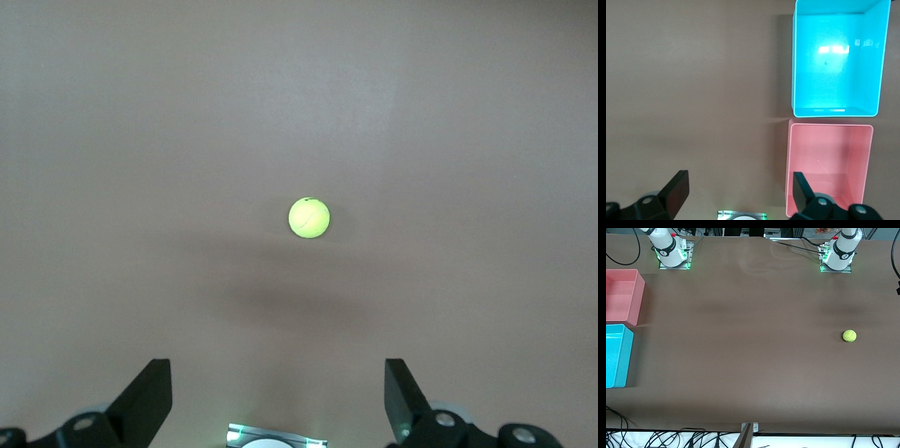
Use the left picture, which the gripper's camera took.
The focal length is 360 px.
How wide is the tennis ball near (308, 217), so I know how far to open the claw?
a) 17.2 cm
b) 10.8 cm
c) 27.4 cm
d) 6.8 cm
d

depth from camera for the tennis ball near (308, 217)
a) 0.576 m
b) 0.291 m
a

